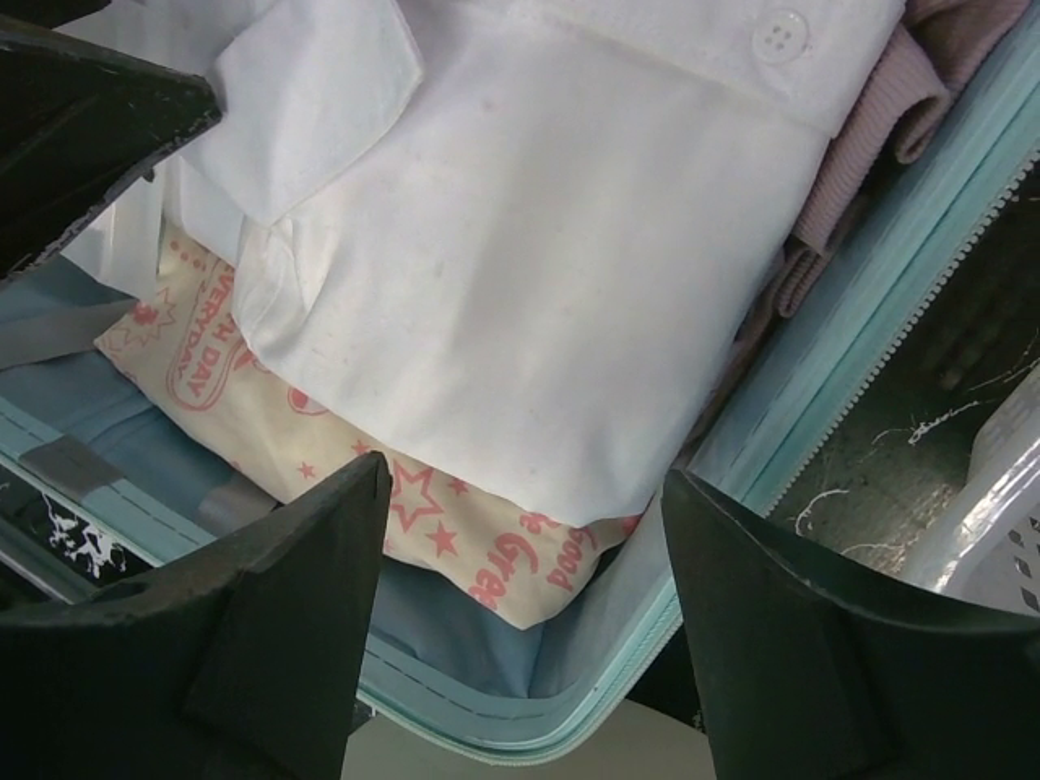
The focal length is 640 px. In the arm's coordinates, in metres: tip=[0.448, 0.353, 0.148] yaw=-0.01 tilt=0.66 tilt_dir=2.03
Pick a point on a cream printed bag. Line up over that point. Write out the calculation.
Cream printed bag: pixel (179, 345)
Going straight down, the gripper lands at: (562, 429)
Gap right in the picture ~ -0.186 m
Gap up in the picture ~ 0.005 m
Picture right, in the arm's axes = (cos(yaw), sin(yaw)) = (cos(-0.01), sin(-0.01)) = (1.000, -0.010)
Picture up, in the arm's axes = (-sin(yaw), cos(yaw)) = (0.010, 1.000)
Move = gap right * picture right + gap up * picture up = -0.186 * (1.000, -0.010) + 0.005 * (0.010, 1.000) = (-0.186, 0.007) m
Goal = tip + move = (0.448, 0.353) + (-0.186, 0.007) = (0.262, 0.360) m
Distance to move = sqrt((-0.186)**2 + 0.007**2) = 0.186 m
Lined up already (within 0.02 m)? 0.186 >= 0.02, so no
